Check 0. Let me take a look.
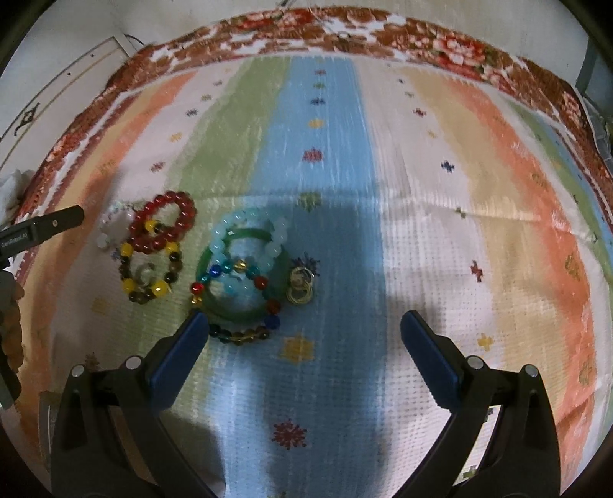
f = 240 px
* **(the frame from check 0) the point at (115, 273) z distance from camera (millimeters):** 171
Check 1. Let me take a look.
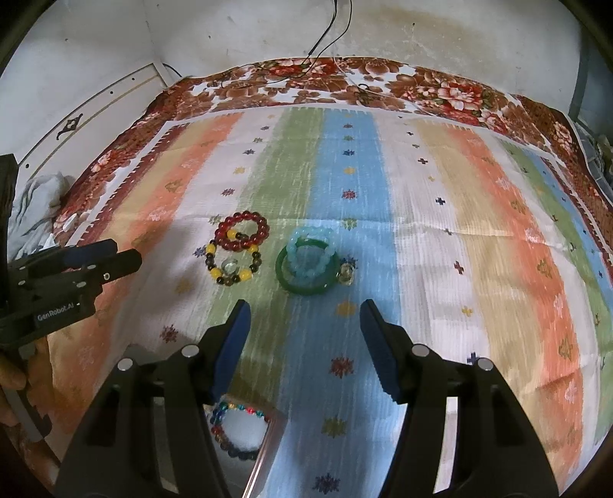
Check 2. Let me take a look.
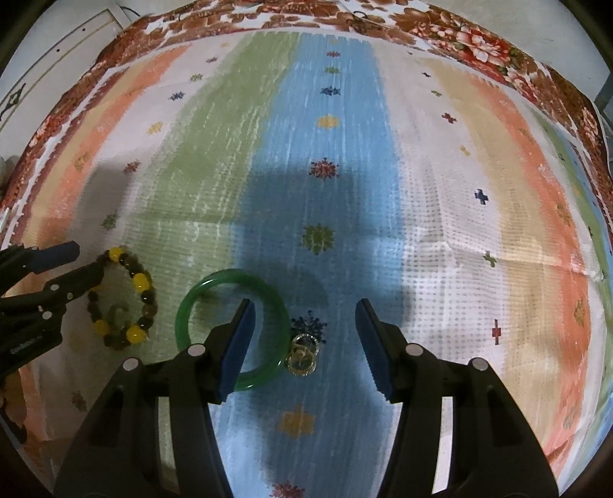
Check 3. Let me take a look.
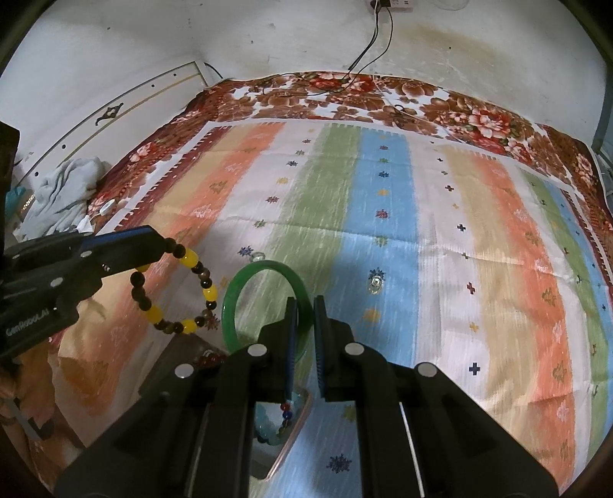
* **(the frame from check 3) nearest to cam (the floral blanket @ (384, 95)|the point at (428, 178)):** point at (428, 178)
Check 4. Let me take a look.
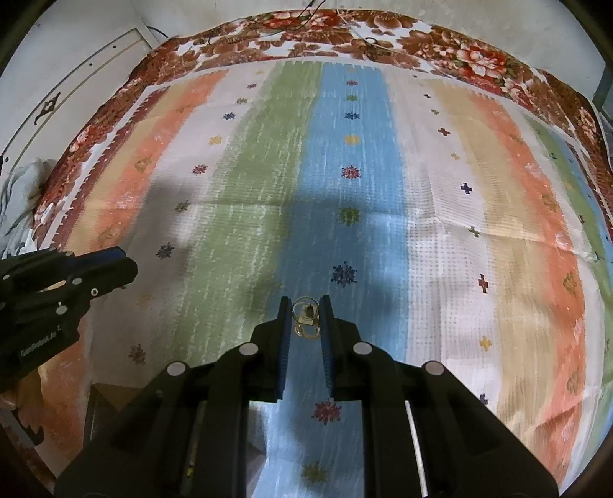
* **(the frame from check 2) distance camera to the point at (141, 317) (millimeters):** 127
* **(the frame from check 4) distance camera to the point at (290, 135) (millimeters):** 286
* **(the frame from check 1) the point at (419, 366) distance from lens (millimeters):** 68
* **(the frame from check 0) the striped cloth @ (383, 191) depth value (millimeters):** 195
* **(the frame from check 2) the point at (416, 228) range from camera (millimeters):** 154
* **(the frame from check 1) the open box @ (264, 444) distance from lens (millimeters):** 108
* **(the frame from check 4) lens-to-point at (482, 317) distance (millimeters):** 168
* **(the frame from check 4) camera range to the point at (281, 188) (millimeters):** 247
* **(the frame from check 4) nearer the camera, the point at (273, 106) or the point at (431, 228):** point at (431, 228)
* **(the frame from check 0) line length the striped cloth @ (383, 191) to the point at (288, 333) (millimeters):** 141
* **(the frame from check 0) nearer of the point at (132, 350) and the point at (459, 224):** point at (132, 350)
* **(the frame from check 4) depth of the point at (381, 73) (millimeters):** 366
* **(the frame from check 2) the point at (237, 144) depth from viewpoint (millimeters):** 185
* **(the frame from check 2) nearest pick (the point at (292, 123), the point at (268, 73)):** point at (292, 123)
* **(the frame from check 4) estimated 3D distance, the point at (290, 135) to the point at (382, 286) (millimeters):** 221
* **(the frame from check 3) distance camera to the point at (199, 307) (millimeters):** 281
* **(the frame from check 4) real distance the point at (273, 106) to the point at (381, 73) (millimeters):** 247
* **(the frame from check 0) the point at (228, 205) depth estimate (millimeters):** 199
